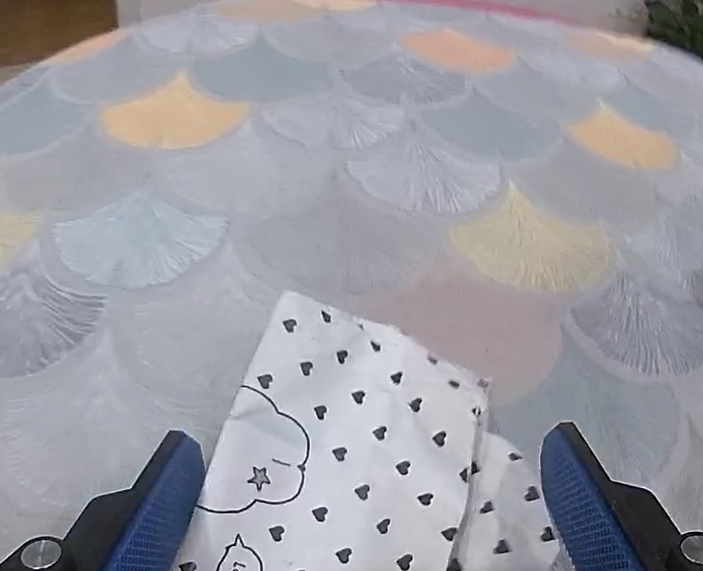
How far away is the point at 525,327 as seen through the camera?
0.17m

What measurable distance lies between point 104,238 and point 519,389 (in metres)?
0.14

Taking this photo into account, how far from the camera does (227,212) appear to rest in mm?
185

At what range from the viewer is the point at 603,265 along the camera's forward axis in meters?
0.19

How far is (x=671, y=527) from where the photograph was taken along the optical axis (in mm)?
77

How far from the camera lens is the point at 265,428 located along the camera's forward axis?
0.431ft

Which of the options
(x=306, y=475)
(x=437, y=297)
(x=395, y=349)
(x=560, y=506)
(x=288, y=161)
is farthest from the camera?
(x=288, y=161)

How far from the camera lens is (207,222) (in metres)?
0.18

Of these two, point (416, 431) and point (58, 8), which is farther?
point (58, 8)

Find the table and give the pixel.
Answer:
(282,160)

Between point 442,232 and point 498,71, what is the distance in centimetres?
12.5

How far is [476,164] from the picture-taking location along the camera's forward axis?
0.703 feet

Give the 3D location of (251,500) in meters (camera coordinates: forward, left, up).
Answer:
(0.120, 0.023, -0.048)

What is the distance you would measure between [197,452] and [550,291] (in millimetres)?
118

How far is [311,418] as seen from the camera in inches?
5.27

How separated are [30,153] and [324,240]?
0.13 meters

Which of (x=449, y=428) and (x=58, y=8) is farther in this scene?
(x=58, y=8)

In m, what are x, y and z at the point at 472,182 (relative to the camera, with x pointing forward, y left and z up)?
(0.207, -0.045, 0.038)

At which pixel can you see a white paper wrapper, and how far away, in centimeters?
(365, 513), 11.9 centimeters
